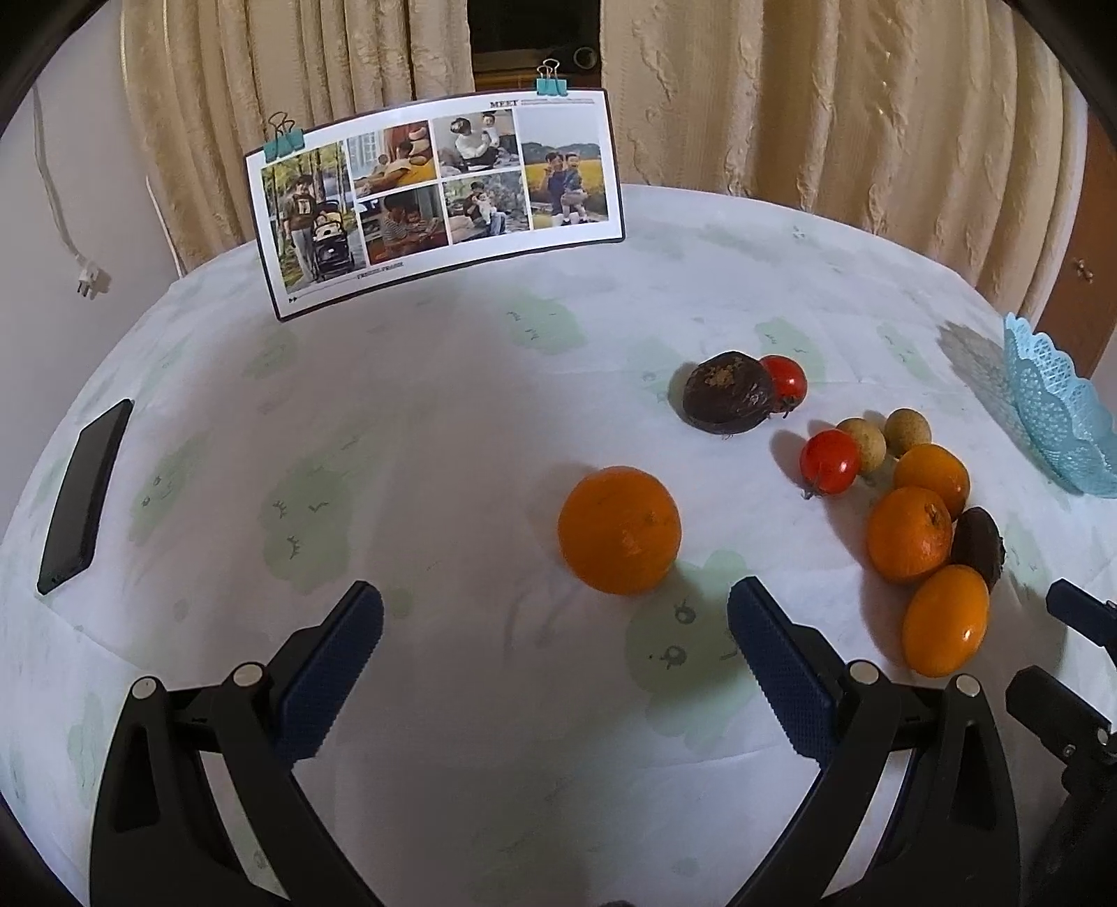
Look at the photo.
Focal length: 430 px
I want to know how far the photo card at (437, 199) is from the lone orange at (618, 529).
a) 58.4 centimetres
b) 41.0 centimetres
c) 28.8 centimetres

c

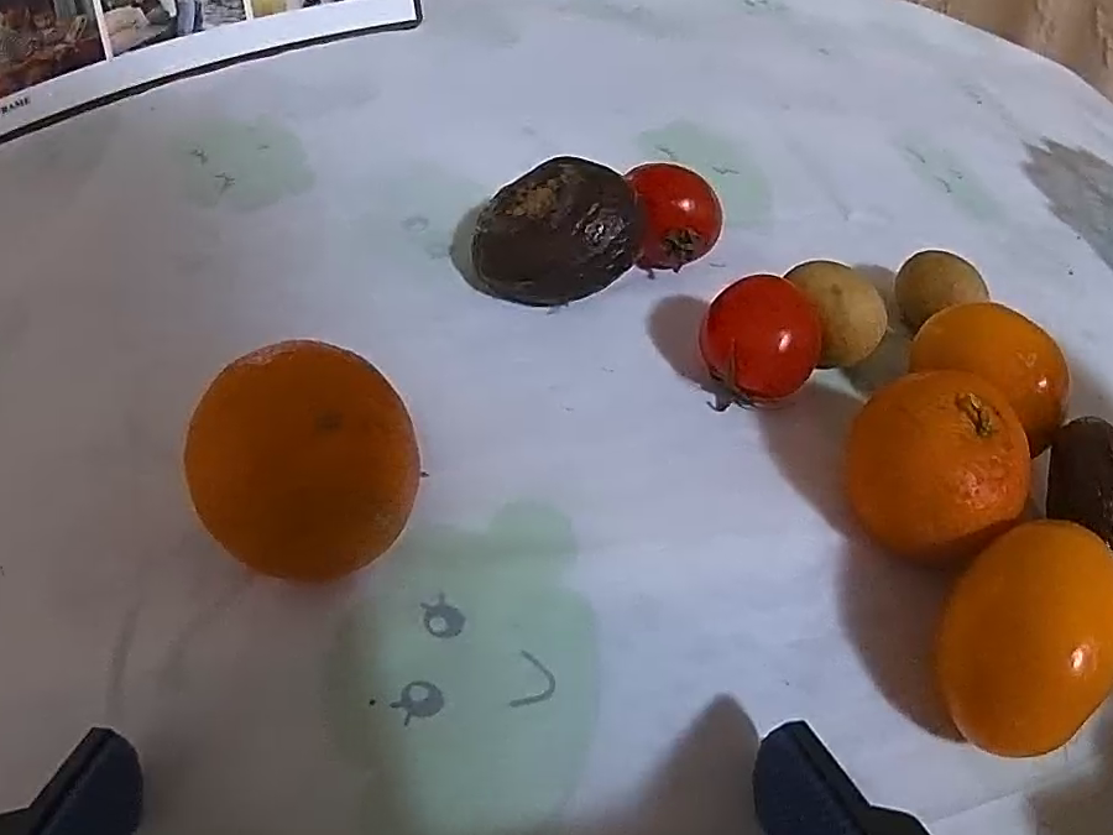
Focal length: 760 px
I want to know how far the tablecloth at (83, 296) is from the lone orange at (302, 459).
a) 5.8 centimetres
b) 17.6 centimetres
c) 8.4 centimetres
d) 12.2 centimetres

d

